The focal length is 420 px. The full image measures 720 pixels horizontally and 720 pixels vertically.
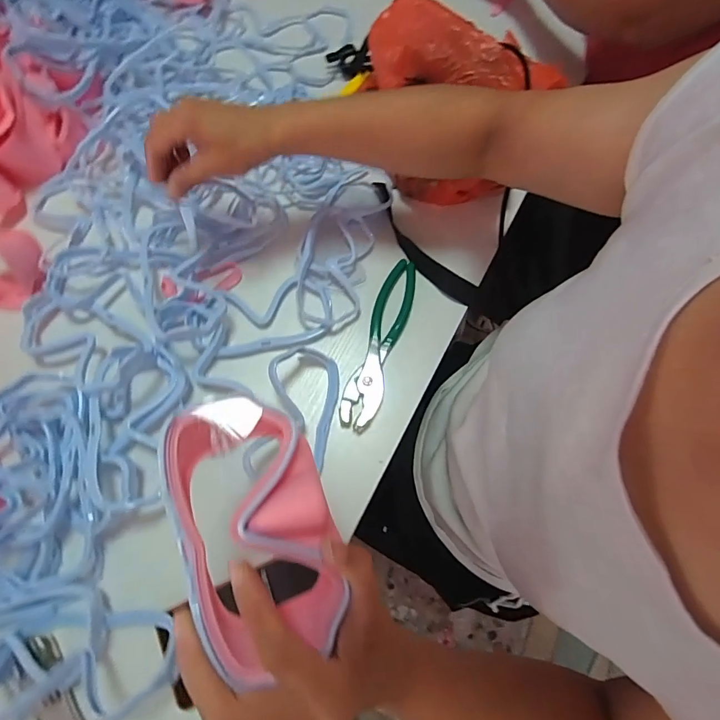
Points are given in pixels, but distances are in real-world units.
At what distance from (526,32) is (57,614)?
938 millimetres

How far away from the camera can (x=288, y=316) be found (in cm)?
48.0

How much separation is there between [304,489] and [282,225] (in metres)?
0.350

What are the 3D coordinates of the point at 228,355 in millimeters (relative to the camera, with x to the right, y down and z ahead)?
(-140, -4, 445)

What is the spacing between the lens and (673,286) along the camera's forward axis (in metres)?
0.196

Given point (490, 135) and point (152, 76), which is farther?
point (152, 76)

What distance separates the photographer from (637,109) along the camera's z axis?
262mm

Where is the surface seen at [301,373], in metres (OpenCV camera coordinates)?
(-0.063, 0.015, 0.458)

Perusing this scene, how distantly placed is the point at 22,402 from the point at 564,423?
18.14 inches

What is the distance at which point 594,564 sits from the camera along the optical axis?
8.64 inches

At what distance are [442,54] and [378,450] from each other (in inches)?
18.66

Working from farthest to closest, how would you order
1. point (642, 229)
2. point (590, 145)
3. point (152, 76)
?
point (152, 76) > point (590, 145) > point (642, 229)

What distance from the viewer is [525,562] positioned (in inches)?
11.03

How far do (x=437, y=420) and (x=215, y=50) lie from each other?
22.98 inches

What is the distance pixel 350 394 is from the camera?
17.33 inches

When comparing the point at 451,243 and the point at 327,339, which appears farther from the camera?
the point at 451,243

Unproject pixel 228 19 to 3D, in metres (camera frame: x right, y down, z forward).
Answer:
(-0.188, -0.488, 0.603)

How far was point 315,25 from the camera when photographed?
1.997ft

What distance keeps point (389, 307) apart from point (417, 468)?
20.5cm

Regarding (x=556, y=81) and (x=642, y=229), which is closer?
(x=642, y=229)

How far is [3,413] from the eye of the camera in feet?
1.260

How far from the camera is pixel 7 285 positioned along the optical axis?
17.83 inches

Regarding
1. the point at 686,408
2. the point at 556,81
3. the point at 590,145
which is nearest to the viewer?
the point at 686,408
